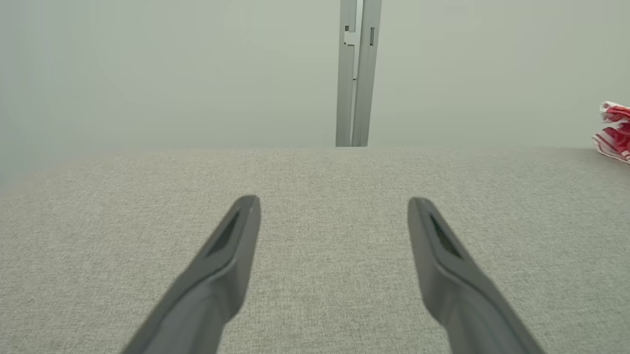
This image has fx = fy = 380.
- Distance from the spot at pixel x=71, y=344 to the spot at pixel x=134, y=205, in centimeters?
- About 16.7 cm, straight-line.
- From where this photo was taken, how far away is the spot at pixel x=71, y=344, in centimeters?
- Estimated at 23.6 cm.
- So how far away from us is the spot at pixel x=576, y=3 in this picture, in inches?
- 30.4 in.
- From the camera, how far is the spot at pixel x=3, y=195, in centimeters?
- 42.7 cm, roughly.
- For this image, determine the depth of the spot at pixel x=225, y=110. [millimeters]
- About 816 mm from the camera.
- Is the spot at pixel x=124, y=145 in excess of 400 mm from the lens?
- yes
